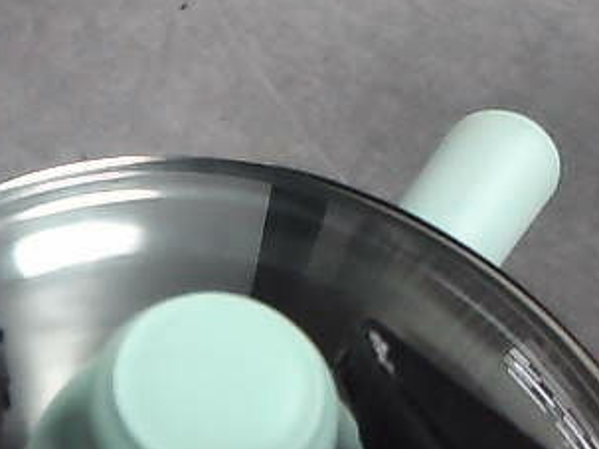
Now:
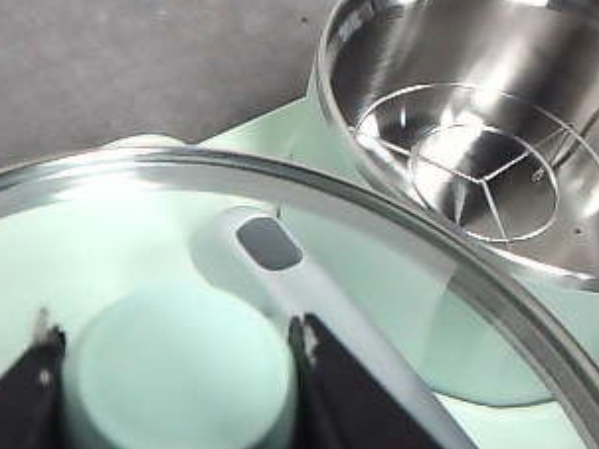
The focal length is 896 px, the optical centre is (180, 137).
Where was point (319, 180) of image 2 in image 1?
moved
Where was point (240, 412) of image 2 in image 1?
moved
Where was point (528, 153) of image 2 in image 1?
out of view
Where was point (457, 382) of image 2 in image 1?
out of view
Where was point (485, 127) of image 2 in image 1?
out of view
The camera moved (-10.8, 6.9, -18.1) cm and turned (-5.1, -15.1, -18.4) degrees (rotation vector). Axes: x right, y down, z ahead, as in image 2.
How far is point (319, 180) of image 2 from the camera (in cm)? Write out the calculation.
Match in image 1: it moved, so can't triangulate
Depth: about 19.1 cm
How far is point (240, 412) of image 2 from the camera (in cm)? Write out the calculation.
Match in image 1: it moved, so can't triangulate
Depth: about 9.9 cm
